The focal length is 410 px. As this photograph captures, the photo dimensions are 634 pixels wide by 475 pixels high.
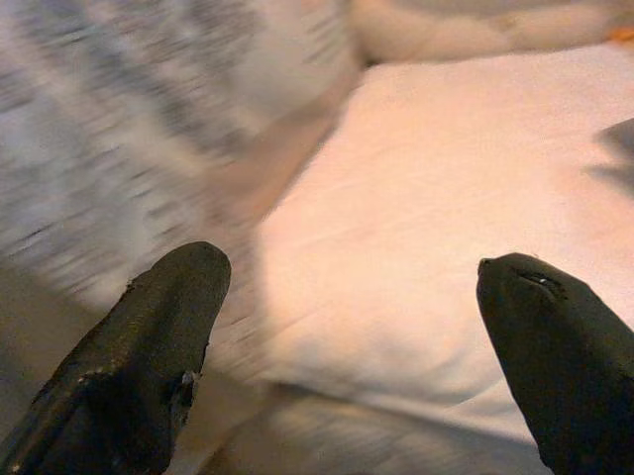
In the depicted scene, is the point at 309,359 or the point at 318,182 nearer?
the point at 309,359

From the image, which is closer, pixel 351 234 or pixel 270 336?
pixel 270 336

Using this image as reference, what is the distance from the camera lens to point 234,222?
45.5 centimetres

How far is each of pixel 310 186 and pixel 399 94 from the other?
0.44 metres

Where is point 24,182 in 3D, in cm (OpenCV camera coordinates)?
(-17.6, -3.3, 23.6)

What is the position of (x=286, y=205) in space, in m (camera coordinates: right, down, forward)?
(-0.046, -0.043, 0.540)

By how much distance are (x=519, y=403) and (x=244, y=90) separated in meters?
0.51

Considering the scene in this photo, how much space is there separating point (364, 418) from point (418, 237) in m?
0.20

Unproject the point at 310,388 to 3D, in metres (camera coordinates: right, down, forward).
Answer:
(-0.010, 0.142, 0.378)

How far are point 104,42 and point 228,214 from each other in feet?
0.66

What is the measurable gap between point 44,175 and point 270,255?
0.24 meters

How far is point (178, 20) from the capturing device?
43.5 centimetres

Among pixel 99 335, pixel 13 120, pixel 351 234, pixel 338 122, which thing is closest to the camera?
pixel 99 335

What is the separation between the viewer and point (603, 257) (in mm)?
396

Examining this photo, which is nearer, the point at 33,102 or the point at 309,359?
the point at 33,102

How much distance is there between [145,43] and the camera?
1.290 ft

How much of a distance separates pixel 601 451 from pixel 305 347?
32.7cm

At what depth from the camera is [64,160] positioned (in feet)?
0.85

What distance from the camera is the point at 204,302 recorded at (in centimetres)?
8.6

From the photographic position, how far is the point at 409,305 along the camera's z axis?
378 mm

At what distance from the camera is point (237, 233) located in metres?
0.44

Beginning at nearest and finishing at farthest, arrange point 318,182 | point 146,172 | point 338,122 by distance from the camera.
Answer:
point 146,172
point 318,182
point 338,122

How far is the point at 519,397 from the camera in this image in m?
0.08
